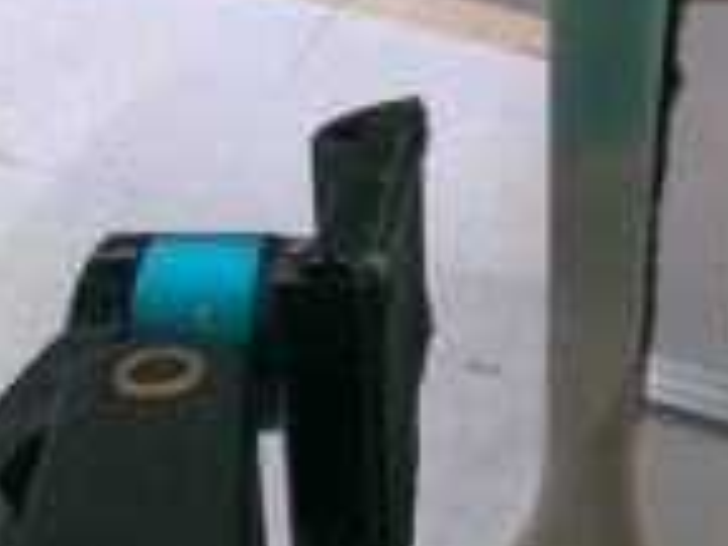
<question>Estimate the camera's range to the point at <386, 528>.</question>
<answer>3.3 inches</answer>
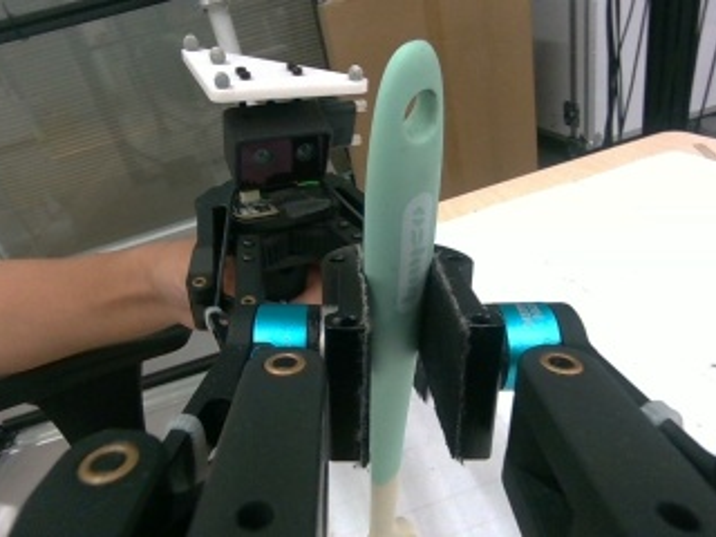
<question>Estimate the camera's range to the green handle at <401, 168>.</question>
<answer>3.3 inches</answer>
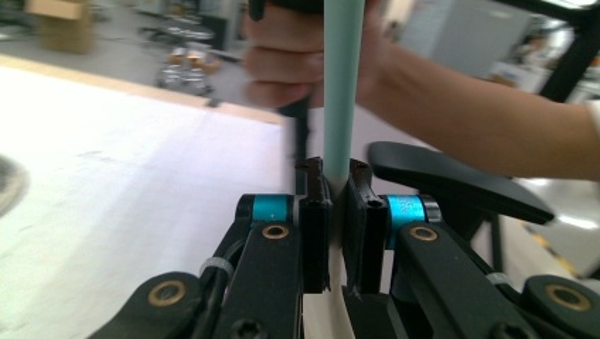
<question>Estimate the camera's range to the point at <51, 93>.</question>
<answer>16.6 inches</answer>
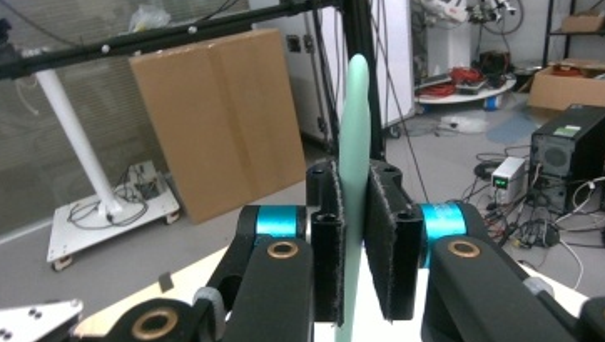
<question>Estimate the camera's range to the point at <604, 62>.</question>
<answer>94.3 inches</answer>
